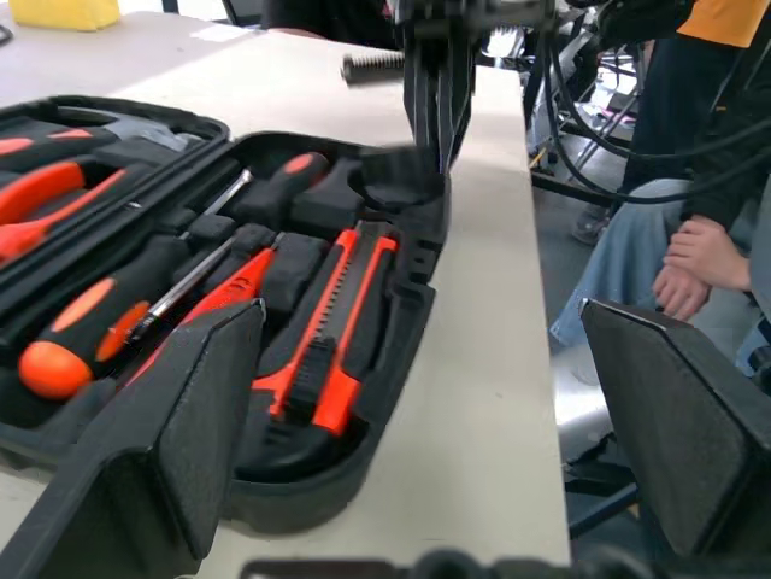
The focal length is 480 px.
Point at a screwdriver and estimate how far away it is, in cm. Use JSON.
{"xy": [74, 350], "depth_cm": 15.7}
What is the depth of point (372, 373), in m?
0.17
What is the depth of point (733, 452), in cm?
6.0
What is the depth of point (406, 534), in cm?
13.9
